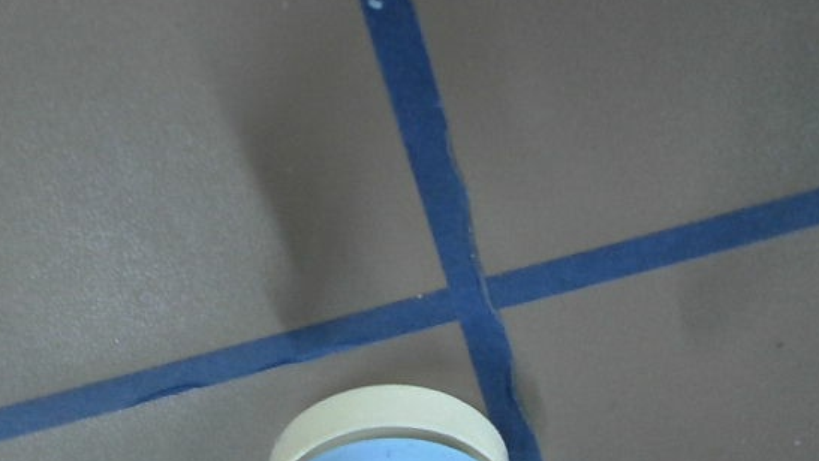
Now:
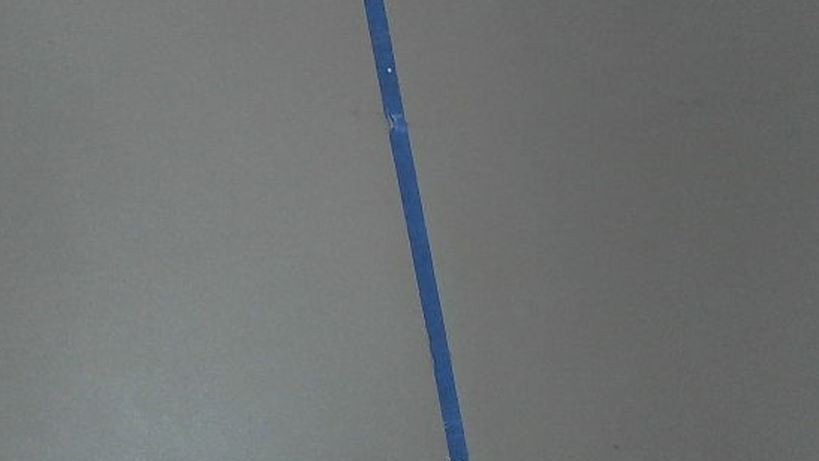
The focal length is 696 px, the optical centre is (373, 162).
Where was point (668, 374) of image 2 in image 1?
out of view
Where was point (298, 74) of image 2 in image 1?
out of view
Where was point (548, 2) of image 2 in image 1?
out of view
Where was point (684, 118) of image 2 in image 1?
out of view
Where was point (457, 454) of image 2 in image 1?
out of view
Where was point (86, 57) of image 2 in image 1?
out of view
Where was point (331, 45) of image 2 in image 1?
out of view
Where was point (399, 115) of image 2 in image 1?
out of view
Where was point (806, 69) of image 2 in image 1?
out of view
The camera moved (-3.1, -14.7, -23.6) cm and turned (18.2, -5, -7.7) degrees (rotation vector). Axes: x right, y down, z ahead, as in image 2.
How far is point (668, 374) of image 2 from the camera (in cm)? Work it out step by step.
Match in image 1: out of view, so can't triangulate
Depth ≈ 36.6 cm
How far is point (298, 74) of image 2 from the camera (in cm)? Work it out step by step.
Match in image 1: out of view, so can't triangulate
Depth ≈ 36.5 cm
